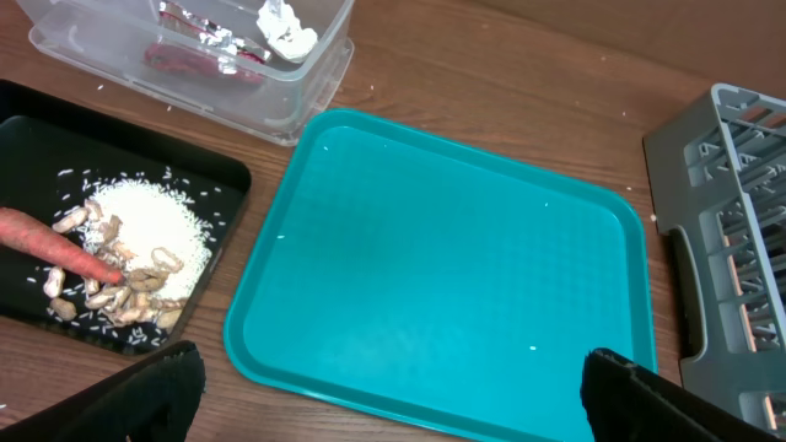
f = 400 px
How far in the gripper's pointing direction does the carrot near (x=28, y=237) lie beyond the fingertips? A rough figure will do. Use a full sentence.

Moving straight along its axis, the tool tip reaches the level of the carrot near (x=28, y=237) after 21 centimetres.

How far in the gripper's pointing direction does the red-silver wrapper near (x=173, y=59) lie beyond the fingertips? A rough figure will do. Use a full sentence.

Moving straight along its axis, the tool tip reaches the level of the red-silver wrapper near (x=173, y=59) after 33 centimetres.

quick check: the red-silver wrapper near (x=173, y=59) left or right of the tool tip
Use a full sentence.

Horizontally, the red-silver wrapper near (x=173, y=59) is offset from the gripper to the left.

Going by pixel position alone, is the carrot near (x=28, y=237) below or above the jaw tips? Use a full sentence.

In the image, the carrot near (x=28, y=237) is above the jaw tips.

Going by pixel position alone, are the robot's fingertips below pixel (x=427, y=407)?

No.

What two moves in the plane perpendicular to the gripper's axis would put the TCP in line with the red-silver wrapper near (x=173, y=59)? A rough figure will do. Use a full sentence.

Aligning the claw with the red-silver wrapper near (x=173, y=59) in the gripper's frame takes 21 centimetres to the left and 5 centimetres up.

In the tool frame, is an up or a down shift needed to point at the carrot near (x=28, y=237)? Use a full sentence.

In the tool frame, the vertical direction toward the carrot near (x=28, y=237) is down.

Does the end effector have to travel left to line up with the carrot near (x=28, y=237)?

yes

